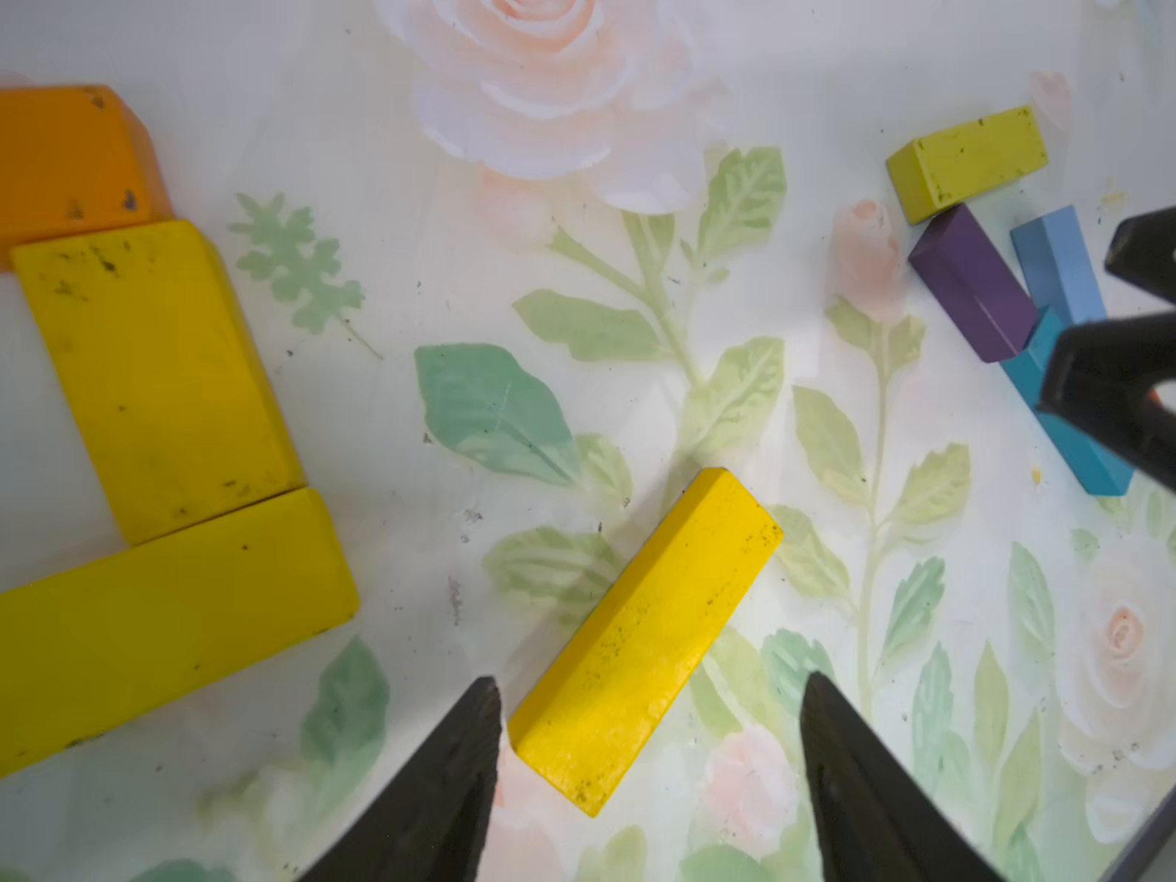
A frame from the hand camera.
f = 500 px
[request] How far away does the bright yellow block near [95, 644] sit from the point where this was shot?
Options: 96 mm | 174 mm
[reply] 96 mm
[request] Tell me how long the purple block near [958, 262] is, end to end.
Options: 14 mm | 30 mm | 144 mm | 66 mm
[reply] 66 mm
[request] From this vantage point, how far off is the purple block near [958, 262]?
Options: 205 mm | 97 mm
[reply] 205 mm
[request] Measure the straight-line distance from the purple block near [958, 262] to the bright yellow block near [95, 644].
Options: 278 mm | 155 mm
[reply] 278 mm
